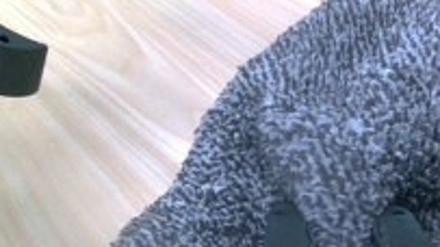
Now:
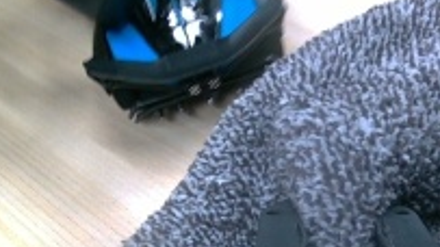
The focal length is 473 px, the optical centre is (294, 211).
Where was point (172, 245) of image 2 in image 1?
moved
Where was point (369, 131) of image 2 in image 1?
moved
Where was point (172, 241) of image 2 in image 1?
moved
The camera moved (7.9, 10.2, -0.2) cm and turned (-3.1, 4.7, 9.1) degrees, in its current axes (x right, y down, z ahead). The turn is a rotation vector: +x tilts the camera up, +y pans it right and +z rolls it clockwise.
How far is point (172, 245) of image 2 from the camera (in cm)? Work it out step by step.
Match in image 1: it moved, so can't triangulate
Depth ≈ 9.9 cm
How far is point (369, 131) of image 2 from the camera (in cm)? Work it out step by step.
Match in image 1: it moved, so can't triangulate
Depth ≈ 9.1 cm
